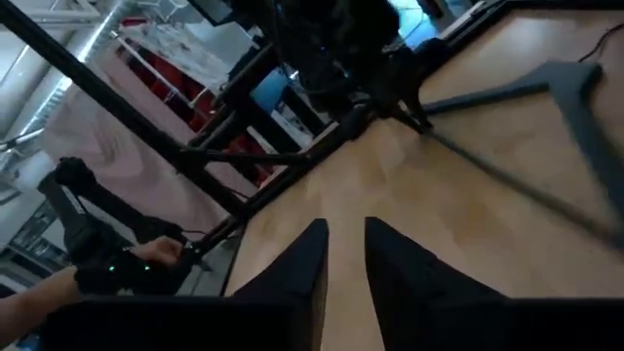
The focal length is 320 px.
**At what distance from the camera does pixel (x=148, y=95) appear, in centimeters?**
201.4

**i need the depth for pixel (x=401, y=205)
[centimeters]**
41.9

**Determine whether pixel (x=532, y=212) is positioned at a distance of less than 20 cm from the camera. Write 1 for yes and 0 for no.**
0

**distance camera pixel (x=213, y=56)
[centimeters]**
265.1

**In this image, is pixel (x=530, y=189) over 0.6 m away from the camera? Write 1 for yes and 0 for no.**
0

